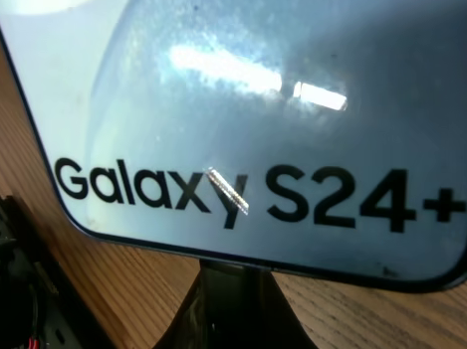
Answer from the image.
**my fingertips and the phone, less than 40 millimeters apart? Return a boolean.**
False

